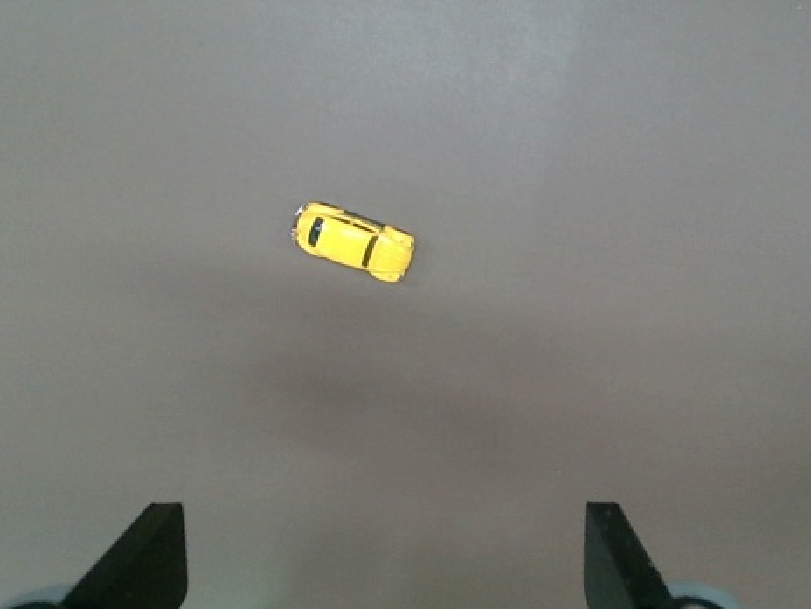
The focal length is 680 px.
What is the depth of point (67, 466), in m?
0.665
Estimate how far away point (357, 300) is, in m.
0.635
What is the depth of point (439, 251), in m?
0.626
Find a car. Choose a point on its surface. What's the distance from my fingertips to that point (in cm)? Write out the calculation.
Where the fingertips would meet: at (387, 516), depth ≈ 16.4 cm
Car: at (329, 233), depth ≈ 58.9 cm
Forward = object depth - fingertip depth = 58.9 - 16.4 = 42.5 cm
Right of the fingertips ≈ -7.7 cm
Down from the fingertips ≈ -8.5 cm
Distance = sqrt(forward^2 + right^2 + down^2) = sqrt(42.5^2 + (-7.7)^2 + (-8.5)^2) = 44.0 cm
